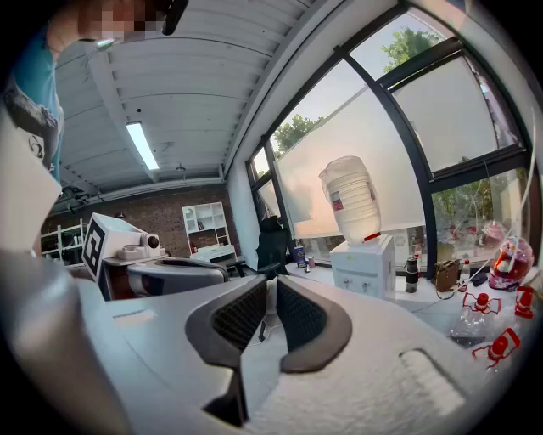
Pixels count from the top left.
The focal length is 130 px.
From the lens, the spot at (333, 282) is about 106 cm away.
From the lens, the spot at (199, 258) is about 249 cm away.
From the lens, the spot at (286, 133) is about 167 cm away.
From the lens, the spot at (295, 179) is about 169 cm away.
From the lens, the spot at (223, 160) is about 292 cm away.
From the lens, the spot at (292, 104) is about 139 cm away.
